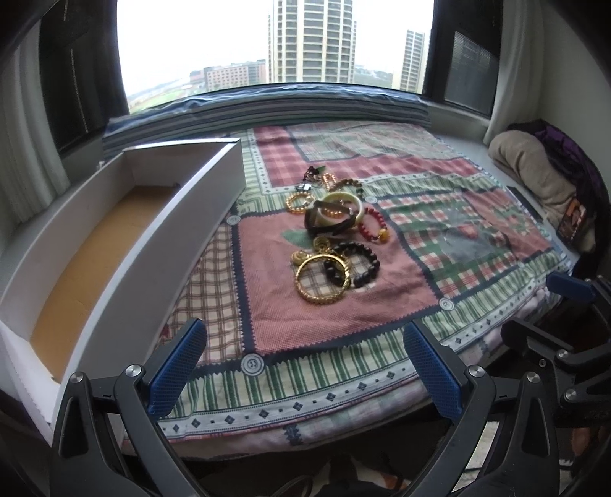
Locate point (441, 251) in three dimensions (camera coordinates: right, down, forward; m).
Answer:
(0.219, -0.003, 0.330)

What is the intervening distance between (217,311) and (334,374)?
0.15 metres

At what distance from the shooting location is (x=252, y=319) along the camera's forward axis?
255 mm

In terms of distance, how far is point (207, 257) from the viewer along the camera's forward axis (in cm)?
31.0

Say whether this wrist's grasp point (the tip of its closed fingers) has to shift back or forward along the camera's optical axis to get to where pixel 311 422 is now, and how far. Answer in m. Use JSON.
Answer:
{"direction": "forward", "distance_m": 0.053}

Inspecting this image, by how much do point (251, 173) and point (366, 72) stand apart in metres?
0.72

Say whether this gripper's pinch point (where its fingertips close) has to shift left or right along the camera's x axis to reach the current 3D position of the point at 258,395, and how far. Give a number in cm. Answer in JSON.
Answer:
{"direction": "left", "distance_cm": 4.3}

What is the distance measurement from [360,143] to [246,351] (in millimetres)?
588

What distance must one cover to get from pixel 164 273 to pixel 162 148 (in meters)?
0.30

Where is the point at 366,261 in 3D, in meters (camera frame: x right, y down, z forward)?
(0.086, 0.011, 0.319)

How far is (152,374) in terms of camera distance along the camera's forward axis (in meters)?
0.06

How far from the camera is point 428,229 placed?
361mm

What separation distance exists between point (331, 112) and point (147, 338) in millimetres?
781

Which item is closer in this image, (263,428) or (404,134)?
(263,428)

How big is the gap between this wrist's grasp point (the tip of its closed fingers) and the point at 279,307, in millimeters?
143

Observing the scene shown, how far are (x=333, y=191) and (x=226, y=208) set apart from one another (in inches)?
7.52

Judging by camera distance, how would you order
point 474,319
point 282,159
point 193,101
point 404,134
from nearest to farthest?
1. point 474,319
2. point 282,159
3. point 193,101
4. point 404,134

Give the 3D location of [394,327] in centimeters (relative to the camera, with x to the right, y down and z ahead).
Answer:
(10.5, 8.6, 24.9)

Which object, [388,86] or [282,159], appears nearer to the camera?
[282,159]

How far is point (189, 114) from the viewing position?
0.57 m

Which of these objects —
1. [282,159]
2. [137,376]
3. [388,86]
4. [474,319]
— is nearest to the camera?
[137,376]

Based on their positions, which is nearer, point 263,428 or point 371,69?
point 263,428

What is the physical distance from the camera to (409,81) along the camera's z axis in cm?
77.8

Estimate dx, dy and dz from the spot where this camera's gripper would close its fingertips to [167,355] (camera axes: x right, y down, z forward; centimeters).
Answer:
(-5.2, 0.5, -5.7)

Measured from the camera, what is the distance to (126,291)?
6.92 inches

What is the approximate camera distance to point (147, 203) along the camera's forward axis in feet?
1.33

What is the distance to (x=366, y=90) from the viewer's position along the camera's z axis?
0.69 meters
